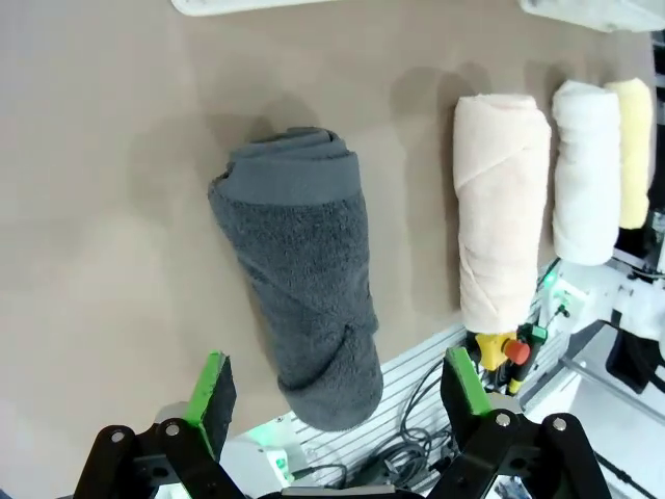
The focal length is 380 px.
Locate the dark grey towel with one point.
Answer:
(302,271)

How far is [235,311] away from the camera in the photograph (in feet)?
0.834

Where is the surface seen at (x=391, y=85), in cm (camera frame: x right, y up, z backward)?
(4.3, 12.5, -25.6)

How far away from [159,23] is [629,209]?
59.5cm

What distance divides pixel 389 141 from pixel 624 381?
2487mm

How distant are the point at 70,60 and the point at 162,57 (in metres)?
0.057

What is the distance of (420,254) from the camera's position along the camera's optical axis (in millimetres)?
320

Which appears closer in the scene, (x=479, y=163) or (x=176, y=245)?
(x=176, y=245)

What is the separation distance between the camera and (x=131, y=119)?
0.185 metres

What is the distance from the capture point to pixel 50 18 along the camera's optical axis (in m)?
0.139

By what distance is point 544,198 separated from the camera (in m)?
0.279

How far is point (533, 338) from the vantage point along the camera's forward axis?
2.235ft

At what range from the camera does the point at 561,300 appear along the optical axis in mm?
718

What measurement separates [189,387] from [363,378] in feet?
0.423

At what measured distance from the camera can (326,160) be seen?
18.1cm

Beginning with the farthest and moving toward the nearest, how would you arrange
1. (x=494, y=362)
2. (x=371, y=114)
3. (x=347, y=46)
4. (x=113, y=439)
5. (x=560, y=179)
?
(x=494, y=362) > (x=560, y=179) > (x=371, y=114) > (x=347, y=46) > (x=113, y=439)

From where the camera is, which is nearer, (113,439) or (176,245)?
(113,439)

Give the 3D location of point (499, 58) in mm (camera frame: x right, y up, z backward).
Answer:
(158, 186, -299)
